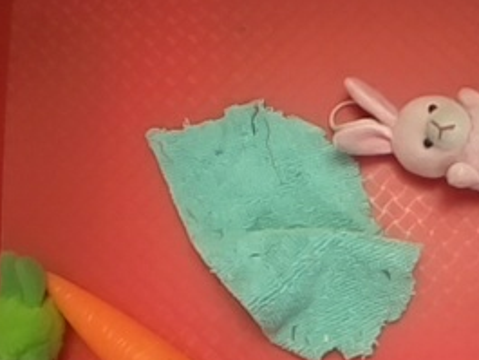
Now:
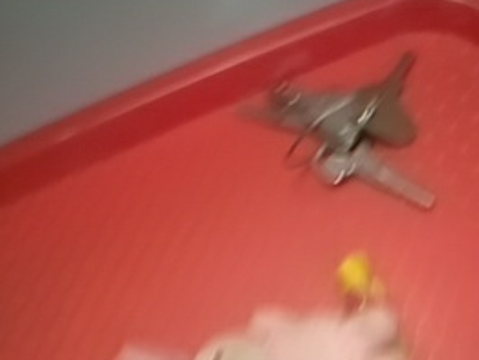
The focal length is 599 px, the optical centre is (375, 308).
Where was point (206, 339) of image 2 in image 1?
[417, 94]
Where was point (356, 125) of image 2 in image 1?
out of view
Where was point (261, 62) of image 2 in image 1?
out of view
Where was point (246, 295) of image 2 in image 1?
[452, 77]
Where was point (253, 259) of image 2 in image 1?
[466, 52]
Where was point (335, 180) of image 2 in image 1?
out of view
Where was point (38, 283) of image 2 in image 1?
[292, 3]
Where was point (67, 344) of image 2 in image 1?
[302, 59]
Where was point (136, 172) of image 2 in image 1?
out of view
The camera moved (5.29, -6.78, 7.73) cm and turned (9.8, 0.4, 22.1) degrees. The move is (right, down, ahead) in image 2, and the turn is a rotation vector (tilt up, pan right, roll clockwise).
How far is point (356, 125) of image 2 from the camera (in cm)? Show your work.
Same point in image 1: out of view, so can't triangulate
Estimated depth ≈ 25.9 cm
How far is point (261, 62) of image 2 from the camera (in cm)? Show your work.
Same point in image 1: out of view, so can't triangulate
Estimated depth ≈ 26.8 cm
